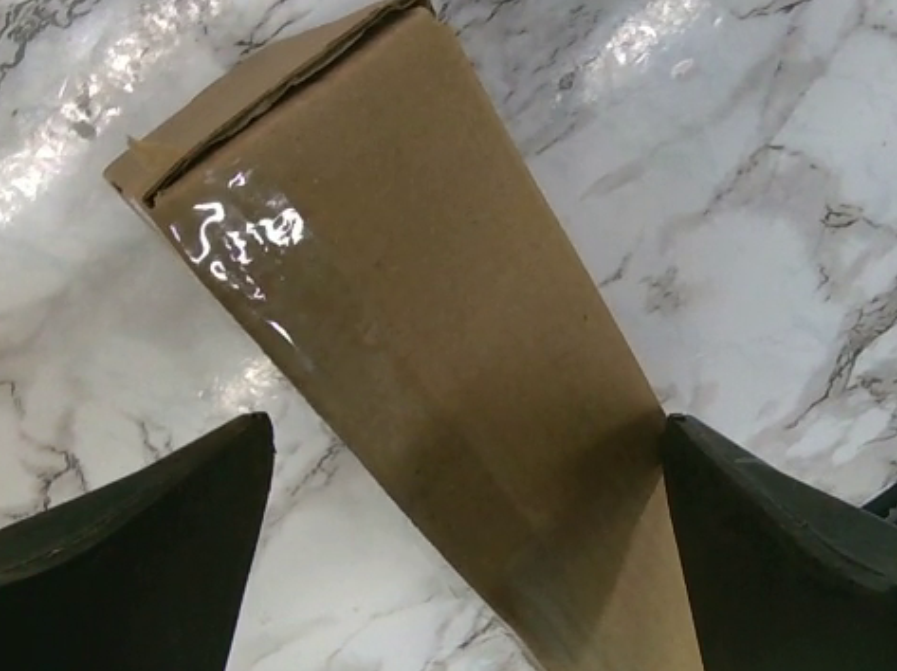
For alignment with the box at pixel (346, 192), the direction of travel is left.
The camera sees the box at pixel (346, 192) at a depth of 4.3 inches.
